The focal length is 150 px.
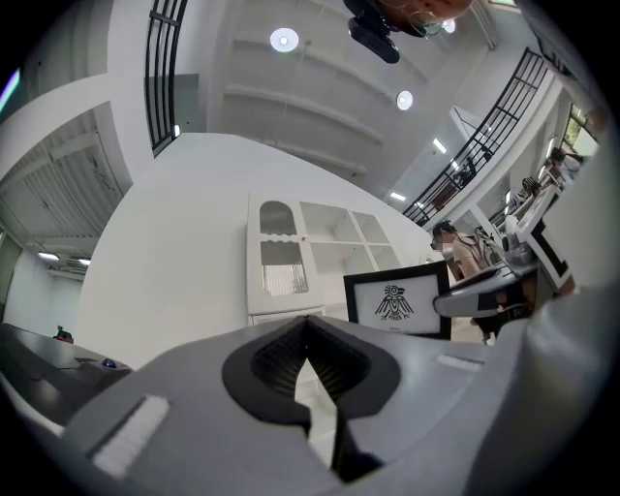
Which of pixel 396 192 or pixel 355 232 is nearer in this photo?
pixel 355 232

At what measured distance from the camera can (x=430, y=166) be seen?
466.6cm

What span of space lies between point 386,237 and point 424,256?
1.132 metres

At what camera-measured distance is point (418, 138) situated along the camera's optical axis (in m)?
3.981

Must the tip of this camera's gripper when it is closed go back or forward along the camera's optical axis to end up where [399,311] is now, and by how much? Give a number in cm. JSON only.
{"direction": "forward", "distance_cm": 6.6}

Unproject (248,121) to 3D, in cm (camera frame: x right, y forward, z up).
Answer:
(-180.7, 342.5, 376.4)

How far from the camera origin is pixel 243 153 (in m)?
1.549

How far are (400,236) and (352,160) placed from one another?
15.209 ft

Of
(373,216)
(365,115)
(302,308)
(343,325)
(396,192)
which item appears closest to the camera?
(343,325)

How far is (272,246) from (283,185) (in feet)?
3.281

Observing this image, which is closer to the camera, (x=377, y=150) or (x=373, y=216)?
(x=373, y=216)

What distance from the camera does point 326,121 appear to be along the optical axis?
384.4 centimetres

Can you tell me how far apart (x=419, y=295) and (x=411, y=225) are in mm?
2589

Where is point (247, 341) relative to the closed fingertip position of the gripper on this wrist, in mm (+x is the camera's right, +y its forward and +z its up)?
(-41, -42, 2)

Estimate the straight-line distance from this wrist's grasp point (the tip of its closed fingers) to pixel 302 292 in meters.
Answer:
0.477

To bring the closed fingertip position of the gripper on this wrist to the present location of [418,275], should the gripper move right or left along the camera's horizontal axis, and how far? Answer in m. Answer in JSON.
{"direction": "right", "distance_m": 0.138}

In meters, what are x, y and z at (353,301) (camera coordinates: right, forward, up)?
(0.072, 0.223, -0.090)

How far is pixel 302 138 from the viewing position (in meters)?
4.215

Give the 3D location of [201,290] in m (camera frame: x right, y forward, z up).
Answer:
(-0.555, 0.641, -0.227)

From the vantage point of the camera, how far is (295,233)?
2.387 feet

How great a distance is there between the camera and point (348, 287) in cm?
23.0

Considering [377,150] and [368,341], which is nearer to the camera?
[368,341]

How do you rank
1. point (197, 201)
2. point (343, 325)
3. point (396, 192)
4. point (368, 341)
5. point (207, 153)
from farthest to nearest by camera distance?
point (396, 192) > point (207, 153) > point (197, 201) > point (343, 325) > point (368, 341)

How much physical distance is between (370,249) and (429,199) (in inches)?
236.29

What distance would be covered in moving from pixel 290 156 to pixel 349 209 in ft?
4.745

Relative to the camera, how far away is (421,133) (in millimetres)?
3801

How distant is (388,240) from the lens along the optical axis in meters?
1.031
